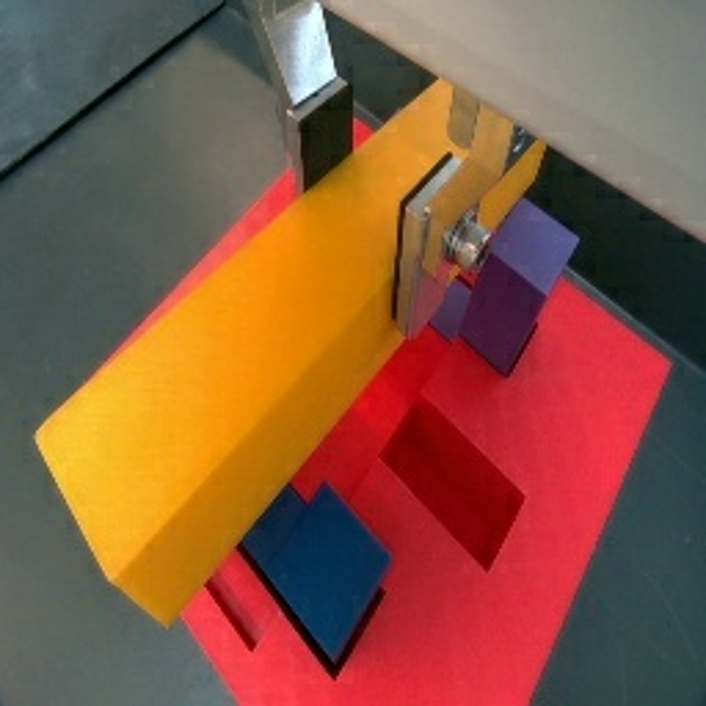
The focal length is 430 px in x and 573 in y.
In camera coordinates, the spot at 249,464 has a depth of 10.6 cm.
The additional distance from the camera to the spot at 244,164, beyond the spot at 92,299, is 4.8 cm.
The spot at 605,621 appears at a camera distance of 23.3 cm.
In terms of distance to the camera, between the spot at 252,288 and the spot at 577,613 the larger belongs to the spot at 577,613.
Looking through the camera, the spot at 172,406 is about 10.1 cm away.
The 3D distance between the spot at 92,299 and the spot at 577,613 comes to 34.7 cm.
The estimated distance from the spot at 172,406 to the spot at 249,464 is 2.1 cm.
